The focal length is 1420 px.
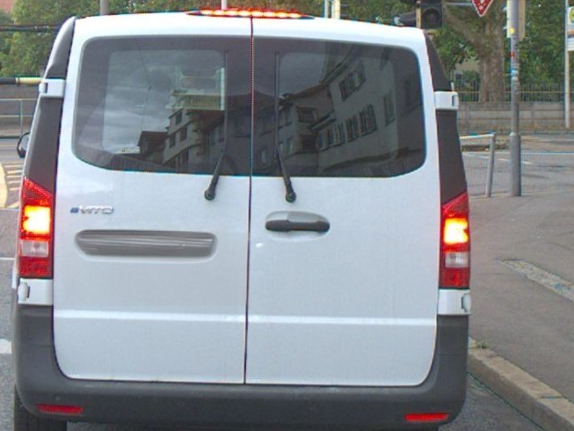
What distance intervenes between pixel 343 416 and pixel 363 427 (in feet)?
0.29

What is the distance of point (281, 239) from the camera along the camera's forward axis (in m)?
5.46

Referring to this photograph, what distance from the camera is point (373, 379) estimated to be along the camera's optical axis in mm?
5559

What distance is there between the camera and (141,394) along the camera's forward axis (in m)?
5.40

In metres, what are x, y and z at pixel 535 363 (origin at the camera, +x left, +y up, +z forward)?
(-1.40, -0.79, 8.24)

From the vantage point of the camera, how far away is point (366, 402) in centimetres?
542

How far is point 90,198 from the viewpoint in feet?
17.7

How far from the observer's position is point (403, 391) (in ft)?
18.1

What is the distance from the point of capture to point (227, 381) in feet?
18.0

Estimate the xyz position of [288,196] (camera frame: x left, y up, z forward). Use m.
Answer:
(-0.01, 0.07, 5.47)

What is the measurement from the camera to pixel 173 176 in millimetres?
5437

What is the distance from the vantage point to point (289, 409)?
5438mm

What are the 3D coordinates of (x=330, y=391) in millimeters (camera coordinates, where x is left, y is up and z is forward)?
(-163, -638, 5506)

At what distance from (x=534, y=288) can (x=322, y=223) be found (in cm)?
636
